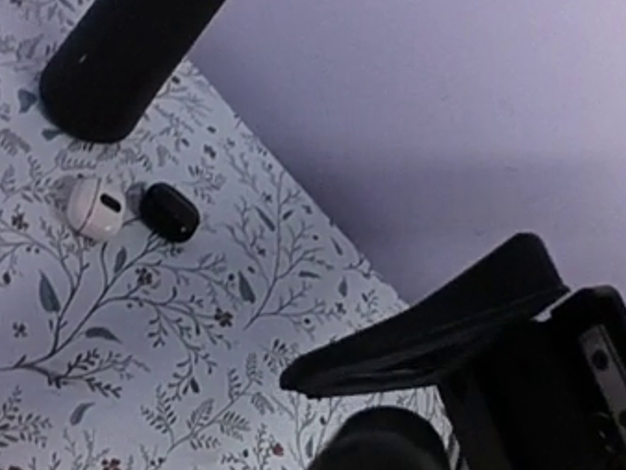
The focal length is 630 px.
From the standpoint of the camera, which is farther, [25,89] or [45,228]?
[25,89]

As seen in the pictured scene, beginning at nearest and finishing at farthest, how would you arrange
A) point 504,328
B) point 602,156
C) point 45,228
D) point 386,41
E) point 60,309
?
point 504,328
point 60,309
point 45,228
point 602,156
point 386,41

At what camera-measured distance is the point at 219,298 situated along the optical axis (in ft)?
1.710

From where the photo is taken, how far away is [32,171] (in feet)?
1.481

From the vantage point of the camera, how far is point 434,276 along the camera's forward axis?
77.1 centimetres

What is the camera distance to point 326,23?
0.710 metres

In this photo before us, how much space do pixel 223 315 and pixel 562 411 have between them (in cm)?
36.8

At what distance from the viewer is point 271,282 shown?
1.920 ft

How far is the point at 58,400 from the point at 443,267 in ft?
1.694

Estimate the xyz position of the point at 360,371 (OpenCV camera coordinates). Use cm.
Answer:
(1.2, 3.5, 15.7)

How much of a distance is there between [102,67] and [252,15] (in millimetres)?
318

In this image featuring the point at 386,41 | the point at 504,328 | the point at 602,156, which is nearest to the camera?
the point at 504,328

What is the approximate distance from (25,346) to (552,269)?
0.320 meters

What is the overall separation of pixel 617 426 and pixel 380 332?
0.261ft

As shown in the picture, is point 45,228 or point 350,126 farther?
point 350,126

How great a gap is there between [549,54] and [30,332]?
569mm

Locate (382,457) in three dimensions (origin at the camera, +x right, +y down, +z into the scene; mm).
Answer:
(9, 30, 81)

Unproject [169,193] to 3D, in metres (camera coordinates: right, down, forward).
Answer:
(-0.121, -0.034, 0.522)

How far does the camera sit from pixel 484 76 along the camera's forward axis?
0.667m

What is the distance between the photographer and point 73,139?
50.7 cm

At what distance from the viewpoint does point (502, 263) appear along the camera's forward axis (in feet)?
0.551

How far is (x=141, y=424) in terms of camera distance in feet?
1.282

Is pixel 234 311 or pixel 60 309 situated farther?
pixel 234 311
